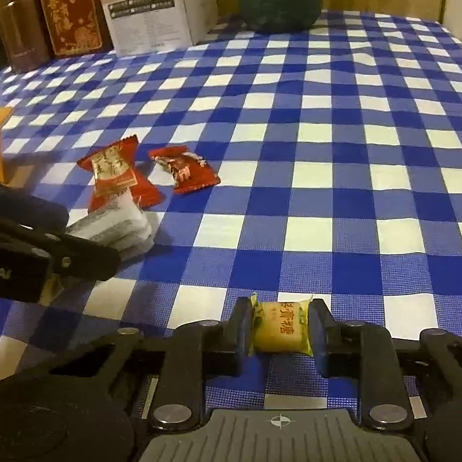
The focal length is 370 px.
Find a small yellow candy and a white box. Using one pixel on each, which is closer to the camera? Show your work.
Small yellow candy: at (281, 324), depth ≈ 13.4 cm
White box: at (155, 2), depth ≈ 42.7 cm
Depths: 13.4 < 42.7
Closer to the camera: small yellow candy
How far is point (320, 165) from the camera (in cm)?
26.6
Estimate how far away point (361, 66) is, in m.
0.393
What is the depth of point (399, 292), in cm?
18.6
